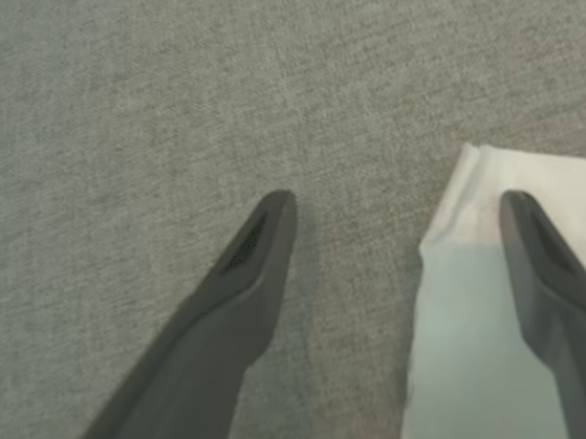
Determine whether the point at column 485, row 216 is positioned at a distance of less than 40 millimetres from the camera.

No.

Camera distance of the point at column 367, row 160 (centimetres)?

11.2

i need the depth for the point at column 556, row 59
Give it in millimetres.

101

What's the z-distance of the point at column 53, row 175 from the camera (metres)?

0.142

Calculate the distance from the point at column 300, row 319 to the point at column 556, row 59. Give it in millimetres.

78

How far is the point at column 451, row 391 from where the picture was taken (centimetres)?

9.6

